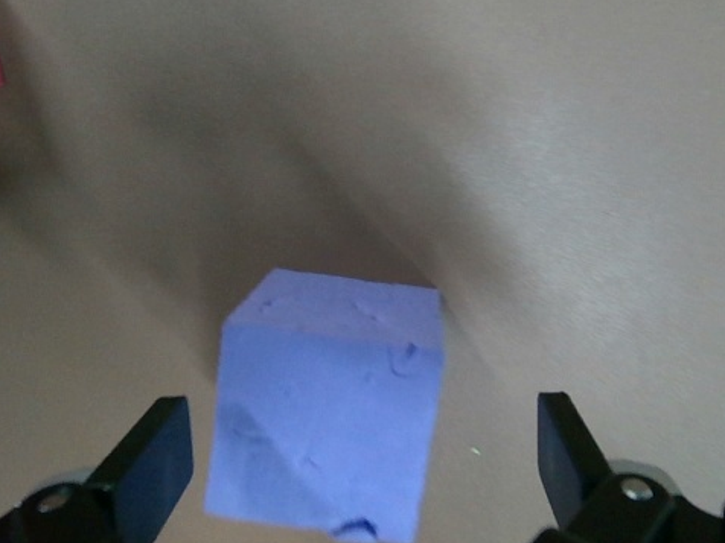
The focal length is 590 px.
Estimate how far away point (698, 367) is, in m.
0.218
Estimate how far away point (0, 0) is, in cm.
20.8
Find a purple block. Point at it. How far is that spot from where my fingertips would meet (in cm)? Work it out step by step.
Where the fingertips would meet: at (365, 402), depth ≈ 16.4 cm
Purple block: at (331, 359), depth ≈ 15.9 cm
Ahead = object depth - fingertip depth = 15.9 - 16.4 = -0.5 cm
Right of the fingertips ≈ -0.9 cm
Down from the fingertips ≈ -1.3 cm
Straight-line distance = sqrt(ahead^2 + right^2 + down^2) = sqrt((-0.5)^2 + (-0.9)^2 + (-1.3)^2) = 1.7 cm
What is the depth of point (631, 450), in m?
0.222
